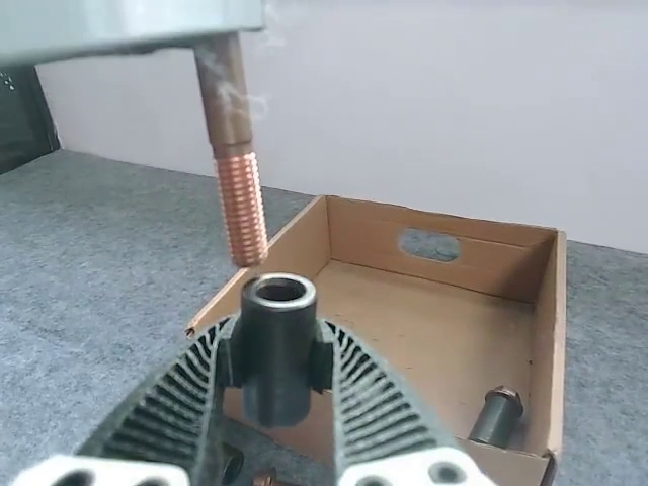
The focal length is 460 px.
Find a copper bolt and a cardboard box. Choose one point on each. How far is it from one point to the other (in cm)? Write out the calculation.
Copper bolt: at (244, 225), depth ~ 9.9 cm
Cardboard box: at (471, 324), depth ~ 33.1 cm
Offset in the image plane ~ 14.3 cm
Depth offset = 33.1 - 9.9 = 23.2 cm
Distance = sqrt(offset in the image plane**2 + depth offset**2) = sqrt(14.3**2 + 23.2**2) = 27.3 cm
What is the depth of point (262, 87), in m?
0.491
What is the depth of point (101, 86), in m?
0.600
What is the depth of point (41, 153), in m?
0.680
